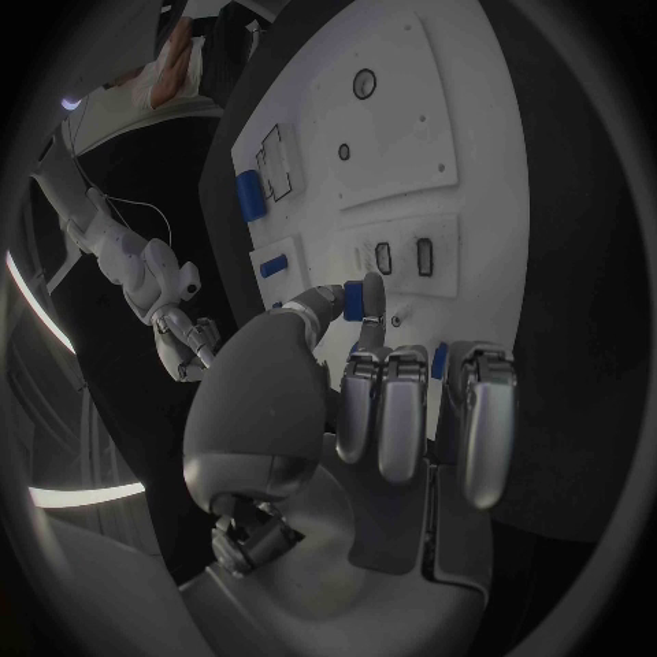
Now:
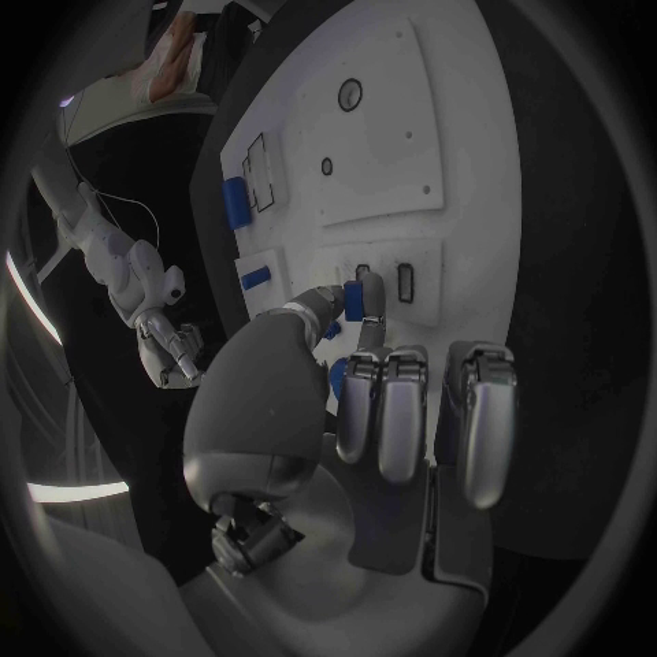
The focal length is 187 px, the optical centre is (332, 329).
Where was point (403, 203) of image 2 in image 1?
[419, 181]
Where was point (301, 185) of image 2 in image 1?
[318, 172]
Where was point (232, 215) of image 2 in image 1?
[246, 207]
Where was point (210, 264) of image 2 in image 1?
[222, 261]
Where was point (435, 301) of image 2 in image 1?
[454, 273]
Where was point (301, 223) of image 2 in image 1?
[319, 209]
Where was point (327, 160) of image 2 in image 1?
[344, 146]
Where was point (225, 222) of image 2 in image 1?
[236, 217]
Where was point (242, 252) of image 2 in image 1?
[257, 244]
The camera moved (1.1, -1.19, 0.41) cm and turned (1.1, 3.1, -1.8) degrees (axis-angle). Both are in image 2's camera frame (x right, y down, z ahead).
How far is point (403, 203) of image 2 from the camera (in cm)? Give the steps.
Match in image 1: (419, 181)
Lens distortion: too large to triangulate
Estimated depth ≈ 10.6 cm
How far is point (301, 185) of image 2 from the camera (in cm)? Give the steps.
Match in image 1: (318, 172)
Lens distortion: too large to triangulate
Estimated depth ≈ 16.4 cm
